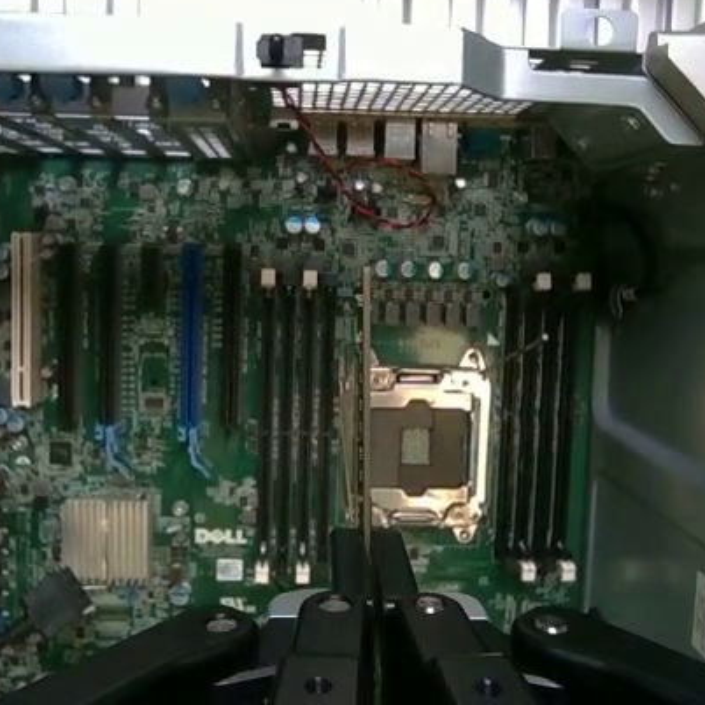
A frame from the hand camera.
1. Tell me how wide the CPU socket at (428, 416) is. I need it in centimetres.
Just about 6.3 cm.
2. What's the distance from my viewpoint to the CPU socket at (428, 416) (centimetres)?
Roughly 35.7 cm from the viewpoint.
